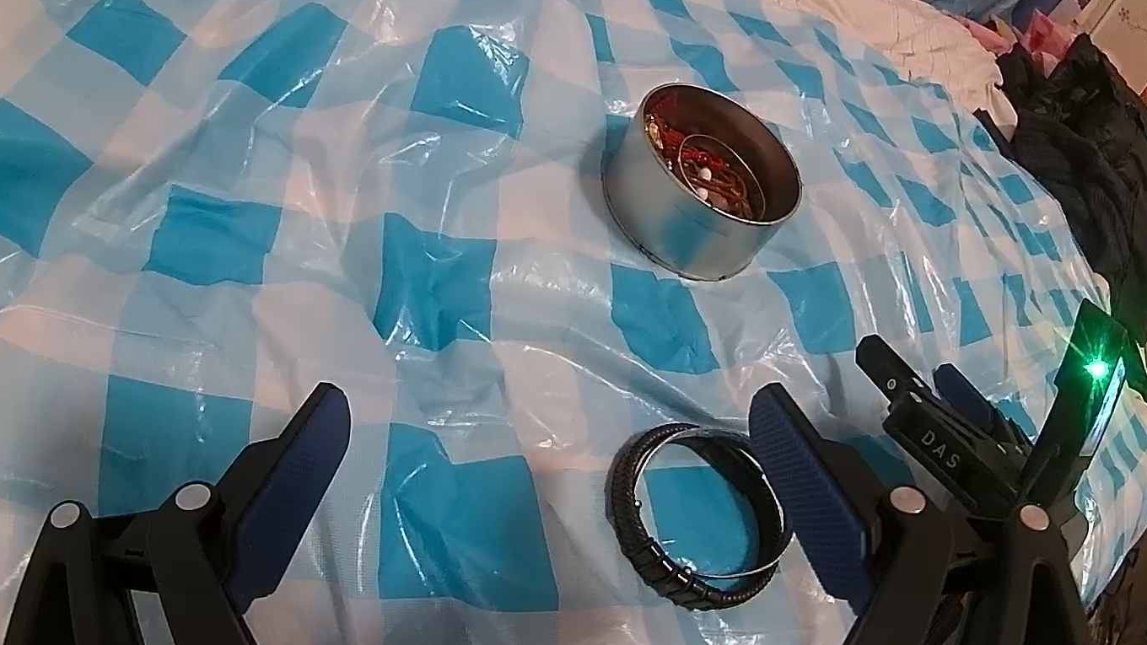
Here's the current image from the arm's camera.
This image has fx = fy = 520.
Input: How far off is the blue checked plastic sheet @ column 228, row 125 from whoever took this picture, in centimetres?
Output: 19.6
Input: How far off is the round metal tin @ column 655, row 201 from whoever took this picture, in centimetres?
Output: 23.7
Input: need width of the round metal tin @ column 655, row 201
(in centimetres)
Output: 8.5
